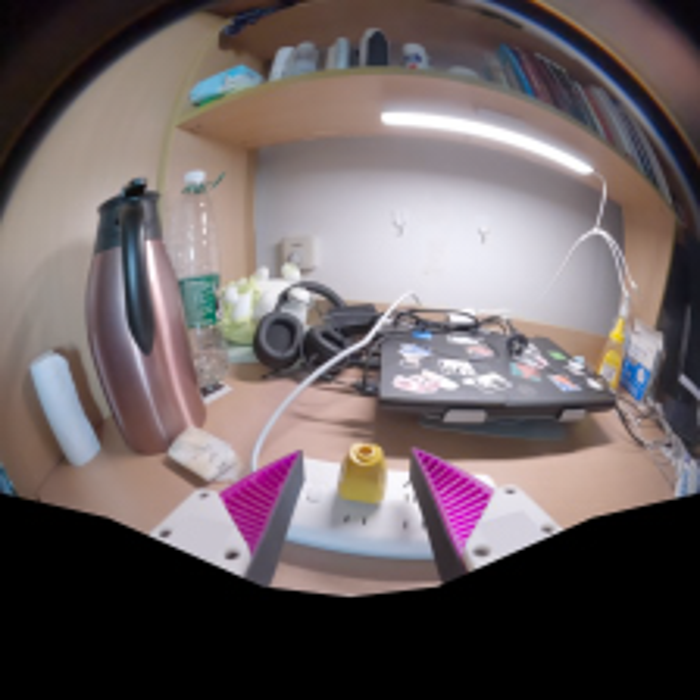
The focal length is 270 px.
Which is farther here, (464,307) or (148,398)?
(464,307)

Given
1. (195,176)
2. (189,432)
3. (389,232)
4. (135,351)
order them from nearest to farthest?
(135,351)
(189,432)
(195,176)
(389,232)

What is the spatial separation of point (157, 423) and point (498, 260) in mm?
771

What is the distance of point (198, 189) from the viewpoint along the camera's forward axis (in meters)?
0.296

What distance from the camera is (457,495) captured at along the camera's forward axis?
96 mm

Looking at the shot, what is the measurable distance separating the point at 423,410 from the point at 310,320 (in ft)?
1.179

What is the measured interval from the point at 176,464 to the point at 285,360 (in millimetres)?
215

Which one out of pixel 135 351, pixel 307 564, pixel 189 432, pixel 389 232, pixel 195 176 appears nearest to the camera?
pixel 307 564

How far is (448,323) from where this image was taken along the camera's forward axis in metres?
0.472

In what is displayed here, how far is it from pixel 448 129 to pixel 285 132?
1.052ft

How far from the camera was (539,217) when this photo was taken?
0.538 metres

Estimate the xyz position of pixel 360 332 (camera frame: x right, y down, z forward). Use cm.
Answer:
(1.9, -3.0, 50.3)

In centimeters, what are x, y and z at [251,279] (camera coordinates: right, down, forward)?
(-18.7, -13.1, 48.2)

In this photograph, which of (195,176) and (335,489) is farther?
(195,176)

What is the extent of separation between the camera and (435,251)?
25.24 inches

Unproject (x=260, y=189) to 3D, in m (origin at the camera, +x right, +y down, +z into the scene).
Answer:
(-0.253, -0.452, 0.646)

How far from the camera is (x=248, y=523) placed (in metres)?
0.080

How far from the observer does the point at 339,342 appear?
0.450m

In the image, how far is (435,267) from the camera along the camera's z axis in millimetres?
656

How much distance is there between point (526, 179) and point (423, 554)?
2.674 ft

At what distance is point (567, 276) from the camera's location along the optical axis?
579 mm

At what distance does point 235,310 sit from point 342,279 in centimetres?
34.1

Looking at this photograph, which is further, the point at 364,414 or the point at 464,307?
the point at 464,307
